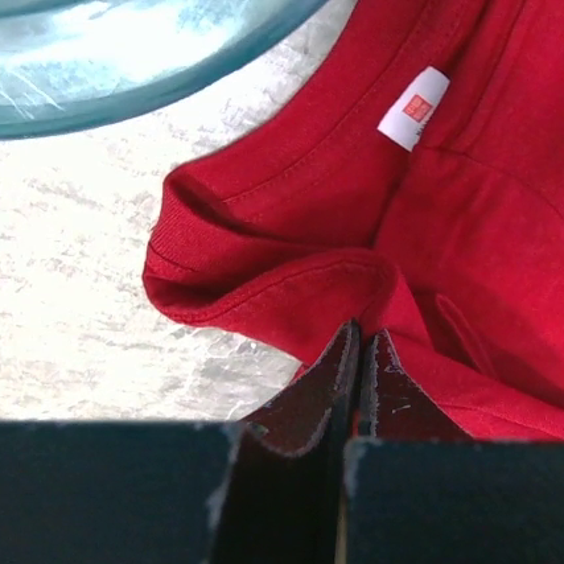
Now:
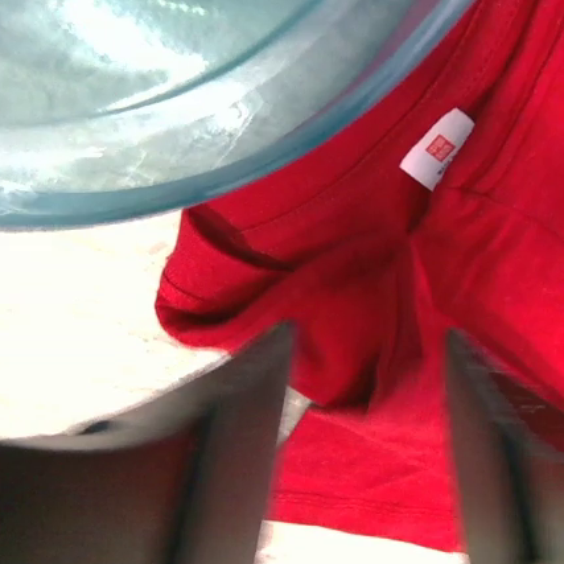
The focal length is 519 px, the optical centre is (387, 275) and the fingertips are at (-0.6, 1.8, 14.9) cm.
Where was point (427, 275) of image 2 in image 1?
[410, 240]
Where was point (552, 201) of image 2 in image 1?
[533, 158]
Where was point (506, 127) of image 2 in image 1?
[482, 82]
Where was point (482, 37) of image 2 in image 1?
out of view
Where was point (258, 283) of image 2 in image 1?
[243, 251]
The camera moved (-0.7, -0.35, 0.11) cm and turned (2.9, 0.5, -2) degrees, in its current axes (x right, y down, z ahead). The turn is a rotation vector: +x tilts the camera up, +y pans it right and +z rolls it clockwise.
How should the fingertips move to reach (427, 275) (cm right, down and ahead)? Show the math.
Same point in image 1: (410, 240)
Lens distortion: small
Corrected for the turn = (410, 240) rotated by (-2.9, -0.5, 2) degrees = (406, 267)
Disparity in x = 406 - 427 = -21 px
Pixels from centre = 406 - 387 = 19 px
Depth = (focal length × move right - pixels from centre × move ahead) / disparity = (519 × (-0.7) - 19 × 0.11) / (-21) = (-363.3 - 2.09) / (-21) = -365.39 / (-21) = 17.4 cm
Right of the camera = (x - centre x) × depth / focal length = (427 - 387) × 17.4 / 519 = 1.3 cm
Down from the camera = (y - centre y) × depth / focal length = (275 - 275) × 17.4 / 519 = 0.0 cm
Offset = (right, down, depth) - fingertips = (1.3, 0.0, 17.4) - (-0.6, 1.8, 14.9) = (1.9, -1.8, 2.5) cm
If I closed now, would that point be between the fingertips? no
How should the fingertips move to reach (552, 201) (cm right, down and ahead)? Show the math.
Same point in image 1: (533, 158)
Lens distortion: small
Corrected for the turn = (533, 158) rotated by (-2.9, -0.5, 2) degrees = (530, 191)
Disparity in x = 530 - 552 = -22 px
Pixels from centre = 530 - 387 = 143 px
Depth = (focal length × move right - pixels from centre × move ahead) / disparity = (519 × (-0.7) - 143 × 0.11) / (-22) = (-363.3 - 15.73) / (-22) = -379.03 / (-22) = 17.2 cm
Right of the camera = (x - centre x) × depth / focal length = (552 - 387) × 17.2 / 519 = 5.5 cm
Down from the camera = (y - centre y) × depth / focal length = (201 - 275) × 17.2 / 519 = -2.5 cm
Offset = (right, down, depth) - fingertips = (5.5, -2.5, 17.2) - (-0.6, 1.8, 14.9) = (6.1, -4.3, 2.3) cm
If I closed now, would that point be between the fingertips? no
